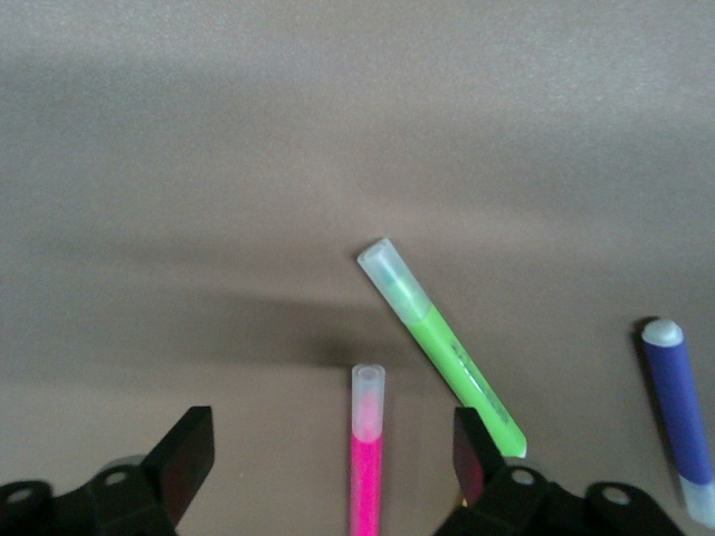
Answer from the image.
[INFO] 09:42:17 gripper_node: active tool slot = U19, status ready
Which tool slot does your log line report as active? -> The active tool slot is U19.
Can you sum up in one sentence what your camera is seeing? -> Several brightly coloured markers lie on a plain greyish surface, with the black fingers of my gripper showing at the bottom of the view.
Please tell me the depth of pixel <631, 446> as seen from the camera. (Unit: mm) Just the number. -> 230
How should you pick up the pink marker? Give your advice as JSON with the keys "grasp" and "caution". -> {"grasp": "close the fingers across the middle of the barrel, from its two long sides", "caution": "grip gently and avoid pulling on the cap, so it does not come off"}
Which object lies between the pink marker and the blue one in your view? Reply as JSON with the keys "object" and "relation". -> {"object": "green marker", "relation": "between the pink marker and the blue one"}
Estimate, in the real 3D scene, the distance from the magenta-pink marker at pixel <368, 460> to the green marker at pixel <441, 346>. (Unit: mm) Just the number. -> 76
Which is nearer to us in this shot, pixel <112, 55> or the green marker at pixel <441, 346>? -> pixel <112, 55>
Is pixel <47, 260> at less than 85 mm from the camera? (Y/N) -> N
